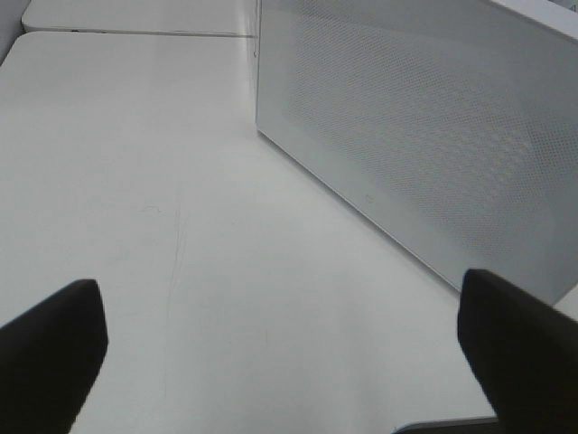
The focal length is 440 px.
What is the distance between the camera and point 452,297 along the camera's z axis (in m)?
0.419

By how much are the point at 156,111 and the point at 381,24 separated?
34.3 cm

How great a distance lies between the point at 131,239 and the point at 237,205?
4.40 inches

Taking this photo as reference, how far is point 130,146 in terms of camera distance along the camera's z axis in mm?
530

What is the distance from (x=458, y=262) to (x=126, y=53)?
0.542 meters

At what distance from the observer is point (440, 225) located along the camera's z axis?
15.08 inches

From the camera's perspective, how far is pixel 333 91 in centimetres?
40.4

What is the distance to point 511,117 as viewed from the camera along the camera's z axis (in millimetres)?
285

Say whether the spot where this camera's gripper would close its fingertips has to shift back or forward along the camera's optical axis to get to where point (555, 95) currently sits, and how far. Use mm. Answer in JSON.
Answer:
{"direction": "forward", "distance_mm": 136}

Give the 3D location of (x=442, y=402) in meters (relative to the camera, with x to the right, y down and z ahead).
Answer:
(0.123, 0.162, 0.355)

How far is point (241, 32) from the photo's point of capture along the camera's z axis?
2.365 ft

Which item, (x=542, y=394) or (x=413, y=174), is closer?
(x=542, y=394)

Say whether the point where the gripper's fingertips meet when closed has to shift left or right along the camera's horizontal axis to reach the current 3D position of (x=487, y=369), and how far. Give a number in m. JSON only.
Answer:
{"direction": "right", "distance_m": 0.049}

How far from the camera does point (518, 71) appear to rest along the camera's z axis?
268 millimetres

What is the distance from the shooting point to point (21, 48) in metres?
0.654

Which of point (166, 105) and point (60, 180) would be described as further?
point (166, 105)

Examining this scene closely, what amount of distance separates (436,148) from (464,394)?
198 mm

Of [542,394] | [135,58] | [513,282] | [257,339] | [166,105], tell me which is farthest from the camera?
[135,58]

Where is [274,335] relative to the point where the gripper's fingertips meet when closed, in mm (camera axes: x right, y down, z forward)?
(-11, 87, 262)

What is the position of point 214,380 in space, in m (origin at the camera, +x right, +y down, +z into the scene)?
(-0.058, 0.145, 0.356)

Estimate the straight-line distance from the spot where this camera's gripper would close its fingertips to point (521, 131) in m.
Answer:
0.233

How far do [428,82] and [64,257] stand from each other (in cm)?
35.6

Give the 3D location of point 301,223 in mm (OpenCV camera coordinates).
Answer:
(15, 28, 466)

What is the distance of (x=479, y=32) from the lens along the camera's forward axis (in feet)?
0.901

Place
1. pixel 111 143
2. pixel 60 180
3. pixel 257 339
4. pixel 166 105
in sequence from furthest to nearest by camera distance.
1. pixel 166 105
2. pixel 111 143
3. pixel 60 180
4. pixel 257 339

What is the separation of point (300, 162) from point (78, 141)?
10.37 inches

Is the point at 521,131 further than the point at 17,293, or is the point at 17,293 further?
the point at 17,293
